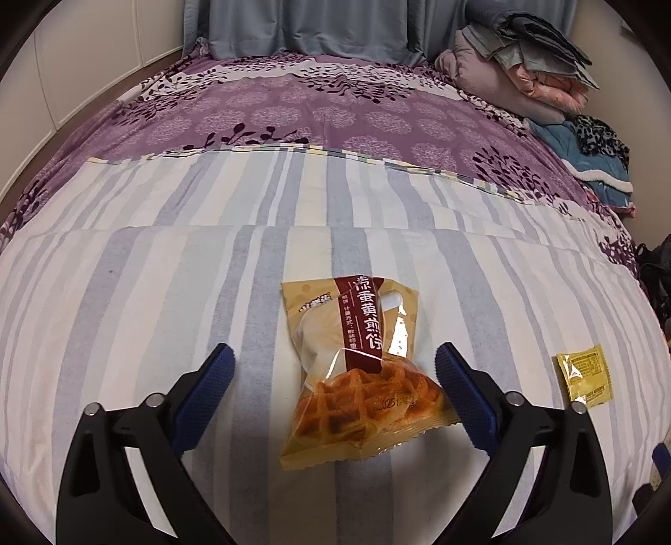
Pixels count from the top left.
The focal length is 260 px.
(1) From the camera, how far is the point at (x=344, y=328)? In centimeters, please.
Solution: Depth: 10.3 centimeters.
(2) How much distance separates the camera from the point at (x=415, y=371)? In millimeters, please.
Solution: Somewhere near 97 millimeters.
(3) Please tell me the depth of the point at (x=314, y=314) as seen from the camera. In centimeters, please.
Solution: Roughly 11.6 centimeters.
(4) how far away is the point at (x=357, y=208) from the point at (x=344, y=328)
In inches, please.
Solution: Somewhere around 7.4 inches.
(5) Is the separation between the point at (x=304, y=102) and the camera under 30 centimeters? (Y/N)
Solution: N.
